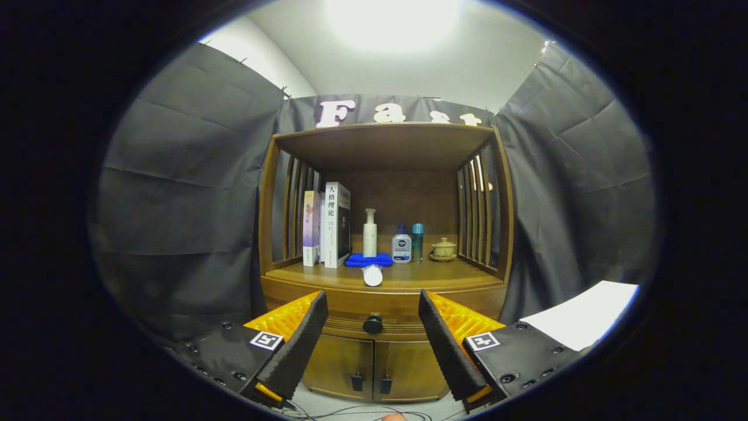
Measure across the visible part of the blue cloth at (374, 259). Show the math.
Actual size ≈ 12.6 cm
Edges: (347, 259), (391, 259)
Size in pixels = 391 - 347 = 44 px
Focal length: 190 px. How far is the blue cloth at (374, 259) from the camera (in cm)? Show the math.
Distance = focal length × actual size / size in pixels = 190 × 12.6 / 44 = 54.4 cm
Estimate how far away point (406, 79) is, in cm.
163.3
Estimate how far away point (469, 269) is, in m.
0.454
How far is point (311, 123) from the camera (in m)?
1.166
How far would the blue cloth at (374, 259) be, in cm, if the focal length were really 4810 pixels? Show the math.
Distance = focal length × actual size / size in pixels = 4810 × 12.6 / 44 = 1377.4 cm
